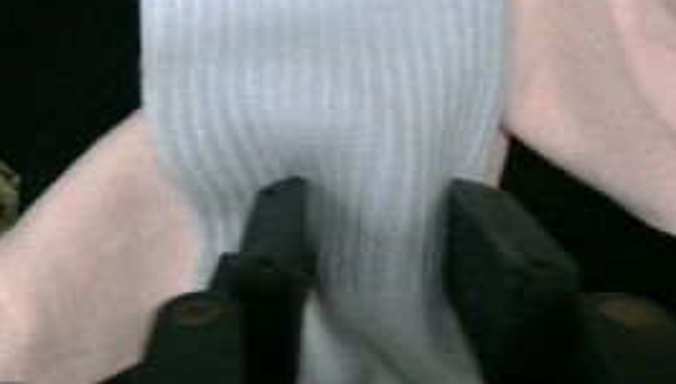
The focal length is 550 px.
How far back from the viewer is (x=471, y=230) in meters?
0.084

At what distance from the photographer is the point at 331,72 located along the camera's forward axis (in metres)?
0.086

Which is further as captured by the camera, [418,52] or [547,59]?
[547,59]

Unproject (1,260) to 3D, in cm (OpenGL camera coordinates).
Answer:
(-6.7, -1.4, -10.8)

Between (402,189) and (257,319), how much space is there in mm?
33

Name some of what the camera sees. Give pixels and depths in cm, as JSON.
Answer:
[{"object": "black sock", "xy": [31, 39], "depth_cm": 12.5}, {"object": "white ribbed sock", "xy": [326, 52], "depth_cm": 8.5}]

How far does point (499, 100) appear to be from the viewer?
0.336ft

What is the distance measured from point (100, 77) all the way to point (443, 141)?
0.079m

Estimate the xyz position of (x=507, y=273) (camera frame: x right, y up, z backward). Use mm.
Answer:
(22, -11, -72)

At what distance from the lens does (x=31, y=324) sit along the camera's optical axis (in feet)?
0.357

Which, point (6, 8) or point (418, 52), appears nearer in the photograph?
point (418, 52)

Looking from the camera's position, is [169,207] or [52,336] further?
[52,336]

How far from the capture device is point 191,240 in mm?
93

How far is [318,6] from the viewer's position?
8.5 cm

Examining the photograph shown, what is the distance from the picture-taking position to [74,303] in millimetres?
110

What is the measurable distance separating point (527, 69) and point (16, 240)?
0.348 ft

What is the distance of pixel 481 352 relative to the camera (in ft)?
0.261

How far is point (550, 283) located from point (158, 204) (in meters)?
0.061
